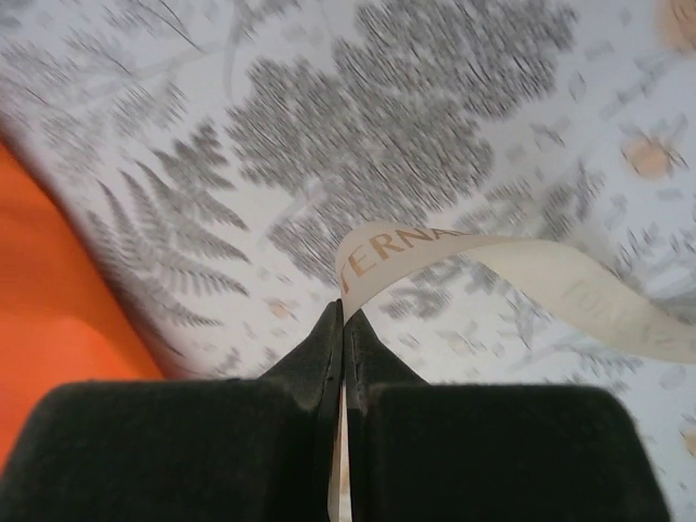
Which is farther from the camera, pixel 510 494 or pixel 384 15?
pixel 384 15

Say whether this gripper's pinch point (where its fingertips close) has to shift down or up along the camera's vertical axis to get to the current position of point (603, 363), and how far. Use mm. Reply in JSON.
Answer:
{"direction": "down", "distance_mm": 26}

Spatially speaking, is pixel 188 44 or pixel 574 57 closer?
pixel 574 57

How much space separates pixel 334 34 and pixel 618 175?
12.0 centimetres

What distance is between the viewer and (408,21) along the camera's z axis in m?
0.157

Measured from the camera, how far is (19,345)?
23.1 cm

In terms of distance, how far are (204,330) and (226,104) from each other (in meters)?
0.128

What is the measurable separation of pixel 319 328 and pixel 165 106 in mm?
147

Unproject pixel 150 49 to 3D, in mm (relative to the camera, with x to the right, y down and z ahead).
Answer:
(-91, -95, 192)

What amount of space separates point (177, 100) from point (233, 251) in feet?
0.251

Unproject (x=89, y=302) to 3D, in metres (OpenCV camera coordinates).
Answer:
(-0.144, 0.024, 0.234)

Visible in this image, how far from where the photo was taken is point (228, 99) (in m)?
0.190

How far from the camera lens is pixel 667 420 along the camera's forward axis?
18.5 cm

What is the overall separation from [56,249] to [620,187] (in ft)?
0.898

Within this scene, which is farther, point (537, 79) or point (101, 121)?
point (101, 121)

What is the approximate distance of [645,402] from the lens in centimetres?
18.5

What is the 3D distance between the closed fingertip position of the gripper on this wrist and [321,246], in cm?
6.2

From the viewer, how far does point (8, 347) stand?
232mm

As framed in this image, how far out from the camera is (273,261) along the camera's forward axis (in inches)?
8.50

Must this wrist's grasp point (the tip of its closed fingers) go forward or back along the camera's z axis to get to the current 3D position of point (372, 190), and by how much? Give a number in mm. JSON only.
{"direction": "forward", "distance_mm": 37}

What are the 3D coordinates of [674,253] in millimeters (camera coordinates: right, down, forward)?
(123, -2, 160)

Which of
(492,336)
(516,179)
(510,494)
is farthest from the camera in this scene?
(492,336)

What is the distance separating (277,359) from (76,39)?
0.188 m

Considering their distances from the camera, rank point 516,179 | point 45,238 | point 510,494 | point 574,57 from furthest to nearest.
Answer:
point 45,238, point 516,179, point 574,57, point 510,494

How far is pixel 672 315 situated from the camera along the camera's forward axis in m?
0.168

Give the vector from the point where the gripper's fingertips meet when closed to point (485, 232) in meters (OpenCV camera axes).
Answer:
(0.058, -0.030, 0.029)

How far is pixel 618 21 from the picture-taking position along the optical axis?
0.456 feet
